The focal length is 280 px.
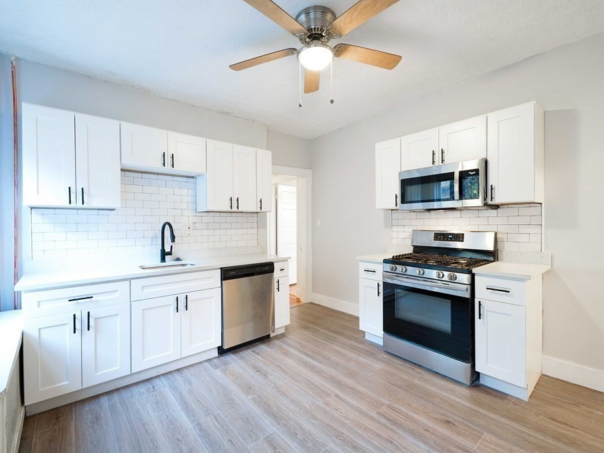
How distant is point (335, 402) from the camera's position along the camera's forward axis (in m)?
2.10

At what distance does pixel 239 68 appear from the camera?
2025mm

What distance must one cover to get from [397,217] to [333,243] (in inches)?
44.8

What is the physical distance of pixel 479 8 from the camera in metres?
1.91

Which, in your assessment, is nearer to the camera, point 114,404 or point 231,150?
point 114,404

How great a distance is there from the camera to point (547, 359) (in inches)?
97.7

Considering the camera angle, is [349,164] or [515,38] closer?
[515,38]

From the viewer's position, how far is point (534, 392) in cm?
224

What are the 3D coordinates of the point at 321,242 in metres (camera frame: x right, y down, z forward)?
(0.30, 0.26, 4.55)

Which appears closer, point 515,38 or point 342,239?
point 515,38

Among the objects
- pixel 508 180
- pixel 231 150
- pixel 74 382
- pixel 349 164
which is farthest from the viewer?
pixel 349 164

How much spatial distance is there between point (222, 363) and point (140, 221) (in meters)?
1.67

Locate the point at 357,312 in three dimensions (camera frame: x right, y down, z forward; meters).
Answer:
(0.77, 1.23, 4.02)

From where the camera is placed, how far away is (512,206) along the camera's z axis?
8.74 feet

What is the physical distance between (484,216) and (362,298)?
4.81 ft

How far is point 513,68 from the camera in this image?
2.64 metres

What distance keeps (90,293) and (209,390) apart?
119 cm

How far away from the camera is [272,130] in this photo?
165 inches

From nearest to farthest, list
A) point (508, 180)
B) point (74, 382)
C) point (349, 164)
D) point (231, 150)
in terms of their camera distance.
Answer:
point (74, 382) → point (508, 180) → point (231, 150) → point (349, 164)

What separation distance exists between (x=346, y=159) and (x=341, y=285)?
188 centimetres

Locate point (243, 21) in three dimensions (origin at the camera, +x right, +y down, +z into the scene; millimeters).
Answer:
(-411, -1427, 1931)

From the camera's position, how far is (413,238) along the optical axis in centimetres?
326

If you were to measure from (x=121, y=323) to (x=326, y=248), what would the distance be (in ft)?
9.67
